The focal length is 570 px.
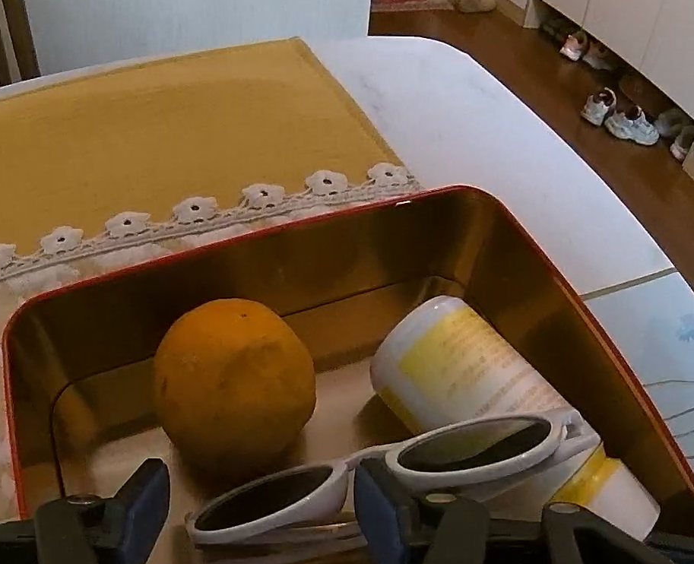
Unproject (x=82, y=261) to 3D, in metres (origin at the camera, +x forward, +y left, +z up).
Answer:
(0.248, 0.124, 0.012)

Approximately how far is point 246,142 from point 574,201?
0.20m

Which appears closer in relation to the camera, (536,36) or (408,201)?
(408,201)

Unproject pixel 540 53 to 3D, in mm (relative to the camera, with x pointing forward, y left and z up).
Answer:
(2161, -830, 960)

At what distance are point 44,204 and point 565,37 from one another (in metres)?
2.41

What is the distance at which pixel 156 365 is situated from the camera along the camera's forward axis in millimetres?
162

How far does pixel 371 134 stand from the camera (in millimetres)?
331

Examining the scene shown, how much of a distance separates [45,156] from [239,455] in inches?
9.22

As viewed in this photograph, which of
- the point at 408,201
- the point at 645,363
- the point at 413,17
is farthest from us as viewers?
the point at 413,17

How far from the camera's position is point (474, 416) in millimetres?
166

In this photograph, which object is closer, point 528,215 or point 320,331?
point 320,331

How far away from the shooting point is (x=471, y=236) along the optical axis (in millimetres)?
221

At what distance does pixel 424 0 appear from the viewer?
92.68 inches

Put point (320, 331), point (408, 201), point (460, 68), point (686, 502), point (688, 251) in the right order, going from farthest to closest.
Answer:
point (688, 251) → point (460, 68) → point (320, 331) → point (408, 201) → point (686, 502)

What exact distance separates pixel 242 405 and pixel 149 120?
23.1cm

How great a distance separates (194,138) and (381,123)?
4.50 inches

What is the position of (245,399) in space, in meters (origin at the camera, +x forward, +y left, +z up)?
(0.156, 0.028, -0.033)

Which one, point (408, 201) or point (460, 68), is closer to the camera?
point (408, 201)

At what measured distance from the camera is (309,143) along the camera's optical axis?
12.57 inches

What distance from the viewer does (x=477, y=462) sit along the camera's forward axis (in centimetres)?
14.9

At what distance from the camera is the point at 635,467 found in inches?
6.43

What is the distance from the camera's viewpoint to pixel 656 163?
173.2cm
